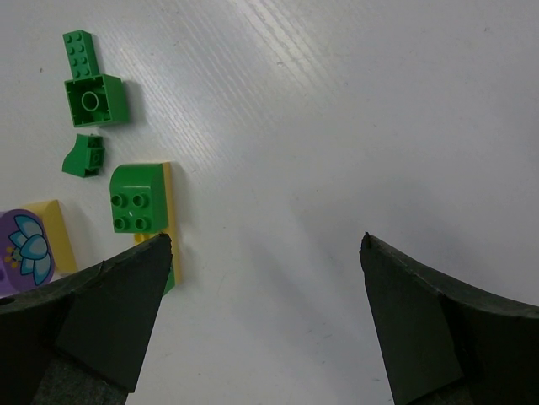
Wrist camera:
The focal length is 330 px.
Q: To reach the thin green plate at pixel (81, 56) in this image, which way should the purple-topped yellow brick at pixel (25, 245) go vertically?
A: up
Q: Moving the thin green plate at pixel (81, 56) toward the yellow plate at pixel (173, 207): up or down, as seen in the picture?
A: down
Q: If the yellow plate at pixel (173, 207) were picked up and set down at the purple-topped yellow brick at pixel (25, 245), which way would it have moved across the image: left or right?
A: left
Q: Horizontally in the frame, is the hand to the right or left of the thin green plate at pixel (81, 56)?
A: right
